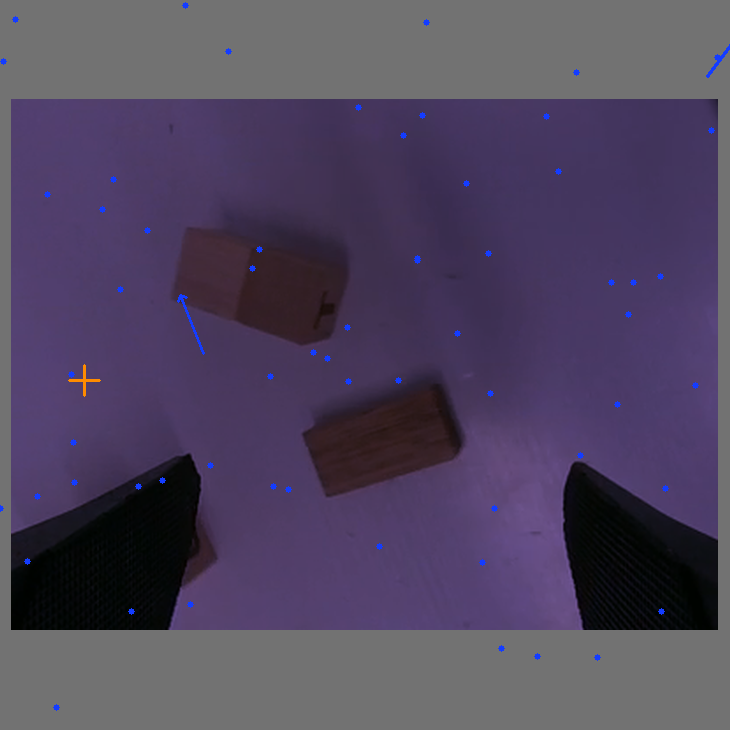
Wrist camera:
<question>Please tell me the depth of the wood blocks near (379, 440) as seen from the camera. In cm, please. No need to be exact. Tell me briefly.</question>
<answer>28 cm, roughly.</answer>
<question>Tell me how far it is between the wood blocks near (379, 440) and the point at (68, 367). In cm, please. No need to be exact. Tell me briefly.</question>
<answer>Approximately 16 cm.</answer>
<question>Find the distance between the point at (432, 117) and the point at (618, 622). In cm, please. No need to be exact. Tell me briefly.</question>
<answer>Somewhere around 21 cm.</answer>
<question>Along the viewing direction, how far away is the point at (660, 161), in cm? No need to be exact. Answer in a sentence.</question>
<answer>It's about 24 cm away.</answer>
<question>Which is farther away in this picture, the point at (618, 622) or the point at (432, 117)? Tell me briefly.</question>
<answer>the point at (432, 117)</answer>
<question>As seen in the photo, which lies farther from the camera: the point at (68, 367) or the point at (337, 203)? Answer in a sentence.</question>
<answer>That would be the point at (68, 367).</answer>
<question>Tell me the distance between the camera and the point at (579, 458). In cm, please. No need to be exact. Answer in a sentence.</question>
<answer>It's about 27 cm away.</answer>
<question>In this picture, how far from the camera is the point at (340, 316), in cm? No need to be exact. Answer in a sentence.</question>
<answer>It's 29 cm away.</answer>
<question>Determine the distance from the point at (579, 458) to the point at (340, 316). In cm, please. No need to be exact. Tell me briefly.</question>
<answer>About 11 cm.</answer>
